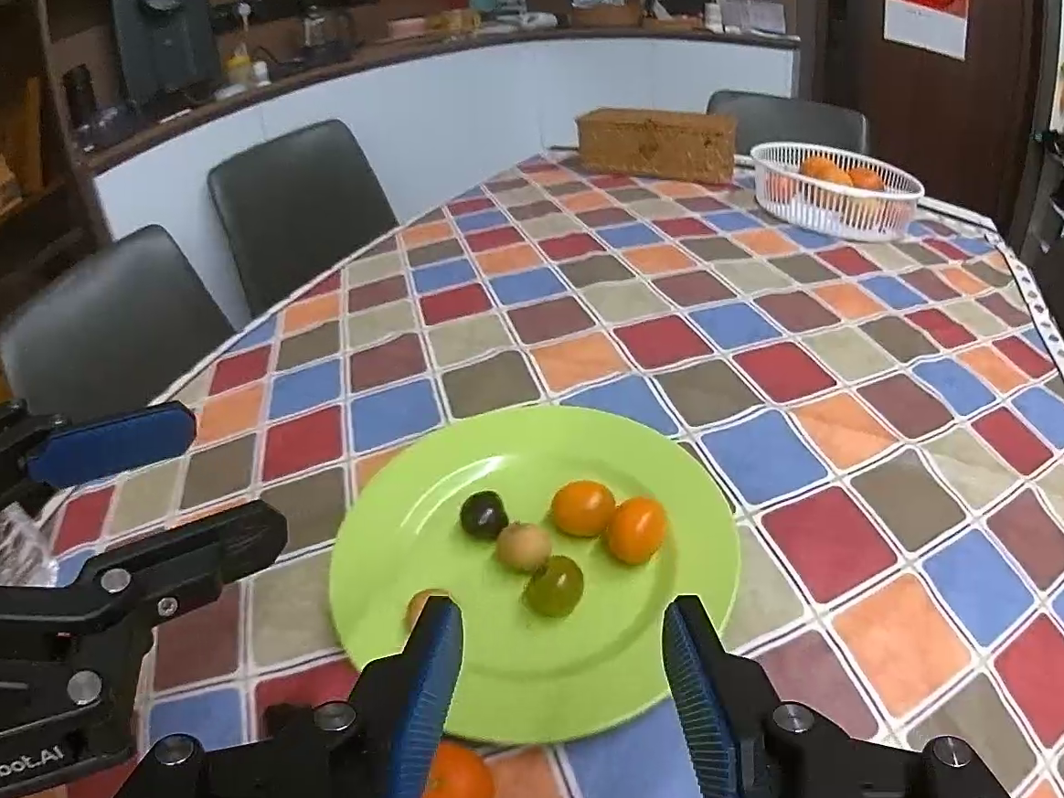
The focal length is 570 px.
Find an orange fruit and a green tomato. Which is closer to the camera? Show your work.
Orange fruit: at (460, 782), depth ≈ 19.4 cm
Green tomato: at (556, 585), depth ≈ 26.4 cm
Compare the depths: 19.4 < 26.4
Answer: orange fruit
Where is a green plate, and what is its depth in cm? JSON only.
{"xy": [536, 680], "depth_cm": 24.5}
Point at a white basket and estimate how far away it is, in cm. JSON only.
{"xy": [851, 214], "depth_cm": 60.9}
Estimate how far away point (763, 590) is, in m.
0.28
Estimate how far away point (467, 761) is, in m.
0.20
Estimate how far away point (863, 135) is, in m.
0.92
